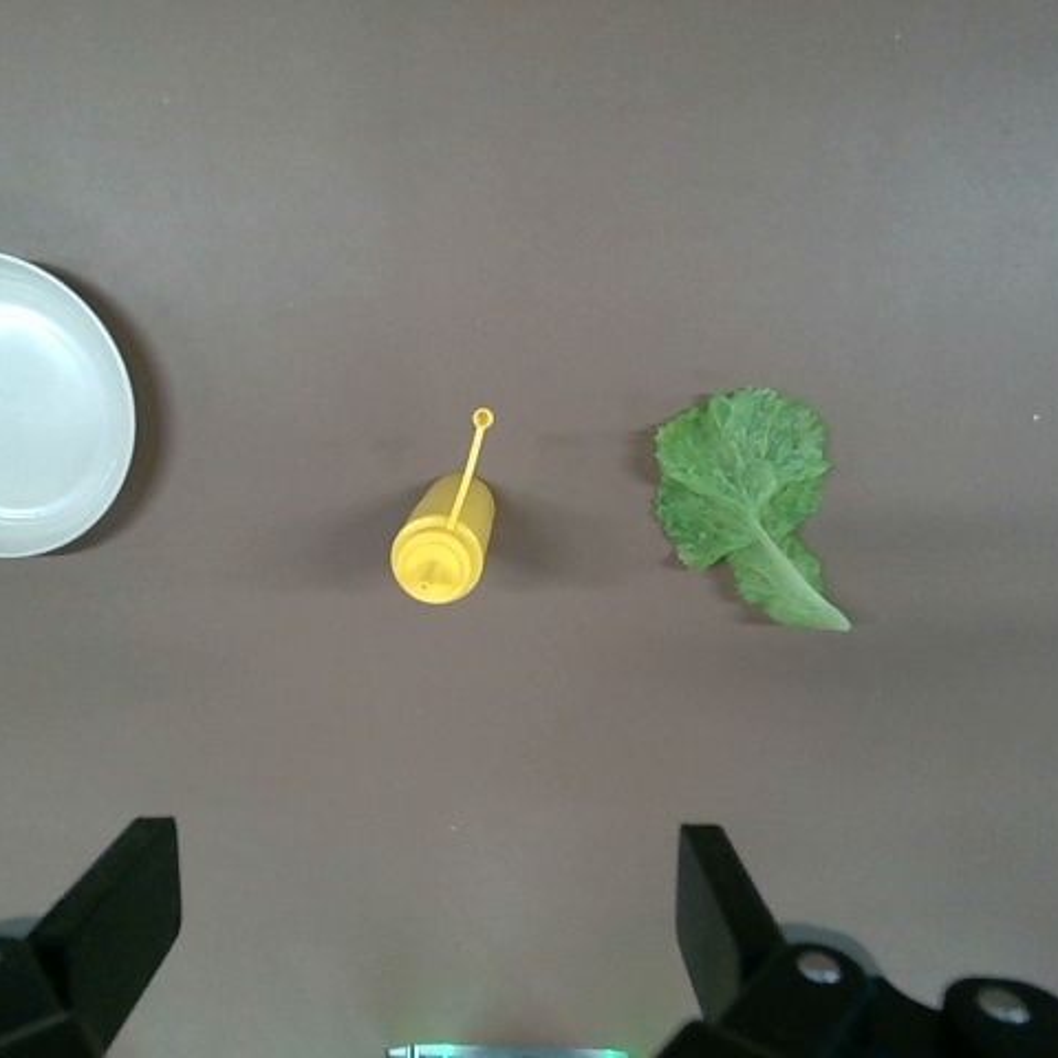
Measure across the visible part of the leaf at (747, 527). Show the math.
Actual size: about 14.1 cm
Endpoints: (731, 392), (757, 606)
Size in the image = sqrt((757 - 731)^2 + (606 - 392)^2) = 216 px
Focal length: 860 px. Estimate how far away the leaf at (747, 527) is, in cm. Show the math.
Distance = focal length * actual size / size in the image = 860 * 14.1 / 216 = 56.1 cm
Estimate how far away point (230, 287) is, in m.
0.547
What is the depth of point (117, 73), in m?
0.520
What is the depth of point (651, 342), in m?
0.545
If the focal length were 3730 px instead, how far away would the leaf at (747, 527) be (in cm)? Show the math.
Distance = focal length * actual size / size in the image = 3730 * 14.1 / 216 = 243.5 cm
